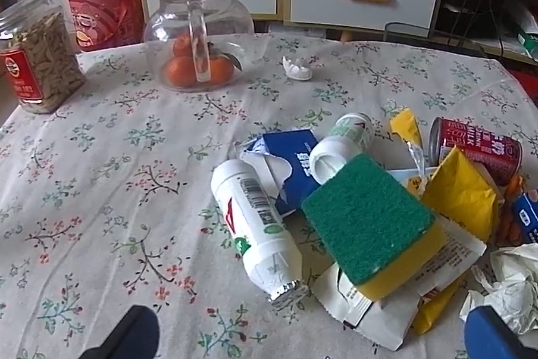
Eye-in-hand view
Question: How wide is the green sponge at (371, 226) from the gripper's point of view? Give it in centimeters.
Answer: 5.8cm, roughly.

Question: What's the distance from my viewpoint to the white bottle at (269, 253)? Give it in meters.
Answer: It's 0.227m away.

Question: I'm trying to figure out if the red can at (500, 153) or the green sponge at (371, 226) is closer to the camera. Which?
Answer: The green sponge, it seems.

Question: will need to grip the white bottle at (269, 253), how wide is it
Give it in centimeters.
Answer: 3.6cm or so.

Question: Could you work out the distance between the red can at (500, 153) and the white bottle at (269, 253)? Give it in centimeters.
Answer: Close to 22.3cm.

